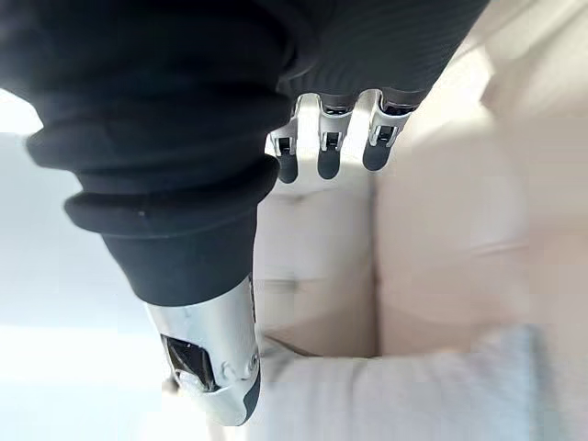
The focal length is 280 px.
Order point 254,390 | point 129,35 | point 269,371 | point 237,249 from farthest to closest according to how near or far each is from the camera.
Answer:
point 269,371 → point 254,390 → point 237,249 → point 129,35

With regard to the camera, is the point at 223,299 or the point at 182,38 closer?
the point at 182,38

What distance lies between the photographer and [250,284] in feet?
0.237

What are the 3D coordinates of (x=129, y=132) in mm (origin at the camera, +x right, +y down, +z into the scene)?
(-25, -15, 44)

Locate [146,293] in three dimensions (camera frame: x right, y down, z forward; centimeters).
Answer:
(-3.0, 1.3, 6.0)

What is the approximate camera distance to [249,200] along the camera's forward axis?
6.0 centimetres

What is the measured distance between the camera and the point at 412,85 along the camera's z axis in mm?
82

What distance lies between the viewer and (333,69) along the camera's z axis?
0.068m

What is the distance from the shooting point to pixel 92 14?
34 mm

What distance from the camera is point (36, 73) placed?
0.039 meters

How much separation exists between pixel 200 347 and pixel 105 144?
48mm

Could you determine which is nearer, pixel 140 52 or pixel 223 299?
pixel 140 52

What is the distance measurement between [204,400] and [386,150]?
0.163m

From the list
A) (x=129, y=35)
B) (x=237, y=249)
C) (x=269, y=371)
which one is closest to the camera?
(x=129, y=35)

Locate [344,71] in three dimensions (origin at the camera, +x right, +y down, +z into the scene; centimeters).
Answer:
(1.4, -4.0, 7.0)

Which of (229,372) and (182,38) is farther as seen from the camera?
(229,372)

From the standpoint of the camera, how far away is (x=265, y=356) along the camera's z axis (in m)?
0.422

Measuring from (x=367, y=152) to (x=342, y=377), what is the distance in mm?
271

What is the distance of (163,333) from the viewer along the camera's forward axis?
6.4cm

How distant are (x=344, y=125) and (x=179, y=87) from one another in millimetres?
138

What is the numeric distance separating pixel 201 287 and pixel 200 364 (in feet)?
0.075

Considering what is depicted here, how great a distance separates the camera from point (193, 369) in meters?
0.069
